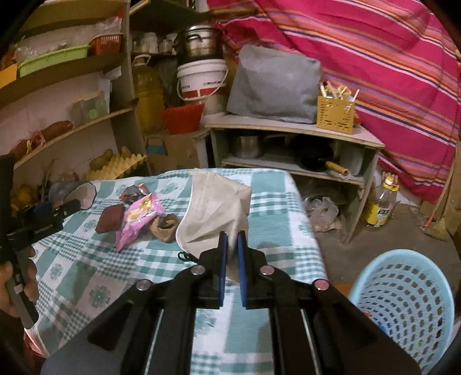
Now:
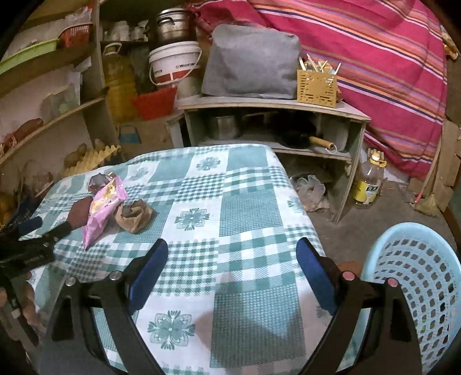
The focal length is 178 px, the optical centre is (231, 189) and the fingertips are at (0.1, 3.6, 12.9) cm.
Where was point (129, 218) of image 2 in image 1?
[164, 229]
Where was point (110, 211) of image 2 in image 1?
[146, 222]
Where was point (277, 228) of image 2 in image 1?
[288, 247]
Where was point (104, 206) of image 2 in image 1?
[141, 217]
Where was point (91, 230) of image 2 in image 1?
[126, 235]
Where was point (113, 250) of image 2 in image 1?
[146, 255]
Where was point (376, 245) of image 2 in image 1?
[367, 268]
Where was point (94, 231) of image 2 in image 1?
[129, 237]
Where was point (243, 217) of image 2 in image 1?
[260, 236]
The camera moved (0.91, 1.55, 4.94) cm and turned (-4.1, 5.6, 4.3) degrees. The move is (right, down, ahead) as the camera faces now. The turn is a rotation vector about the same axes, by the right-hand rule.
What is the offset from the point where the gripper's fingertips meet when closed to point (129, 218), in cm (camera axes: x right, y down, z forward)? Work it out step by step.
Same point in image 1: (164, 229)
Lens distortion: too large to triangulate
Depth ≈ 21.2 cm
Right of the camera ≈ -13.9 cm
Down from the camera ≈ 3.9 cm
From the fingertips = (right, down, depth) - fingertips = (-13.9, 3.9, 21.2) - (0.1, 3.6, 12.9) = (-14.0, 0.3, 8.3) cm
Would the fingertips close on that exact spot? no
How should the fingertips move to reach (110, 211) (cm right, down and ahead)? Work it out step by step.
Same point in image 1: (146, 222)
Lens distortion: too large to triangulate
Depth ≈ 20.7 cm
Right of the camera ≈ -17.1 cm
Down from the camera ≈ 3.1 cm
From the fingertips = (right, down, depth) - fingertips = (-17.1, 3.1, 20.7) - (0.1, 3.6, 12.9) = (-17.2, -0.5, 7.8) cm
Would the fingertips close on that exact spot? no
